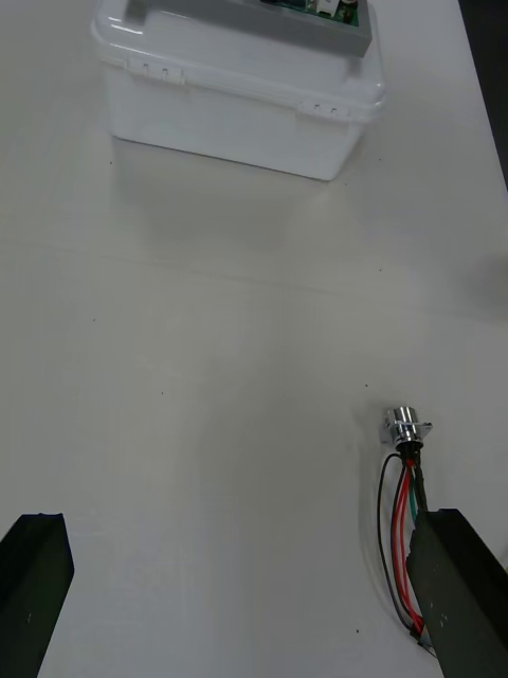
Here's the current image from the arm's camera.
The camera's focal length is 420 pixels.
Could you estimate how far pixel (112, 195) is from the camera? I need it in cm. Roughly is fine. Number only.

39

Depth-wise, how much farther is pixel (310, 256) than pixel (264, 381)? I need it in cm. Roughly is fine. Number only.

6

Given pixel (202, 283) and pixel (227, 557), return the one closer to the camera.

pixel (227, 557)

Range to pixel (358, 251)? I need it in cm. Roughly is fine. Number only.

42

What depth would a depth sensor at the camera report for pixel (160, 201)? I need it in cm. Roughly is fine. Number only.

39

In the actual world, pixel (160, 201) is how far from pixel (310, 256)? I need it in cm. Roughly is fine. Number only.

15

